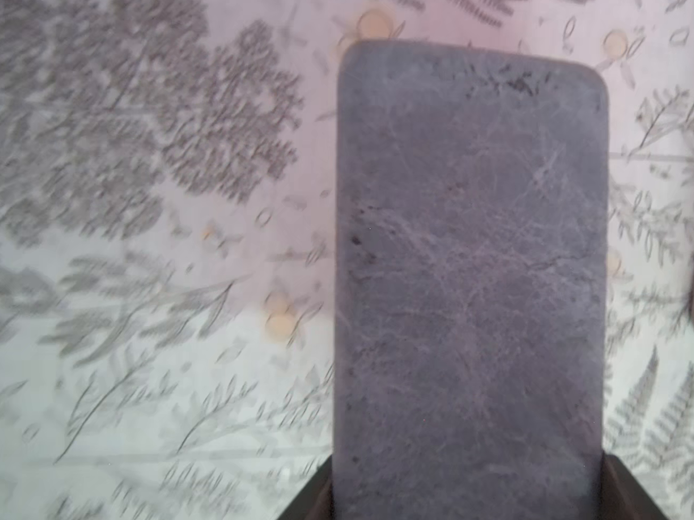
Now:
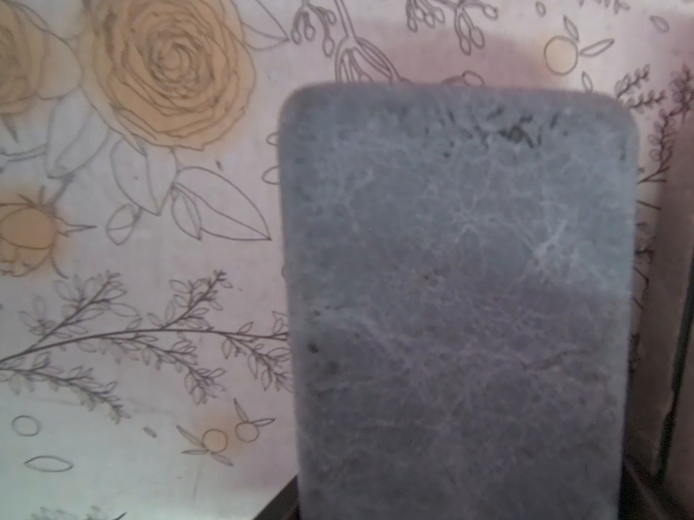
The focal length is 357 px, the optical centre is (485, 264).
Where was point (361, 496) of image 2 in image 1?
moved
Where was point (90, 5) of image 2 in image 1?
out of view
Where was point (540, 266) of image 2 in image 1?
moved
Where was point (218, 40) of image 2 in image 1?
out of view
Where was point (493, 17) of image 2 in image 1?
out of view
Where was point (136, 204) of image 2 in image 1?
out of view
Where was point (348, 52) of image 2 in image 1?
out of view
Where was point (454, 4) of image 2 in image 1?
out of view
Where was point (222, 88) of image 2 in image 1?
out of view
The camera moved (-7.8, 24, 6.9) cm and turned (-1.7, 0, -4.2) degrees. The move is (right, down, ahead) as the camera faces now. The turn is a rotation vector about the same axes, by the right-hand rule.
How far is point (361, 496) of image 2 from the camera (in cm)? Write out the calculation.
Match in image 1: it moved, so can't triangulate
Estimated depth ~ 6.7 cm
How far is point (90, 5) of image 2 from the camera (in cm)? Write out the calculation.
Match in image 1: out of view, so can't triangulate
Estimated depth ~ 8.4 cm
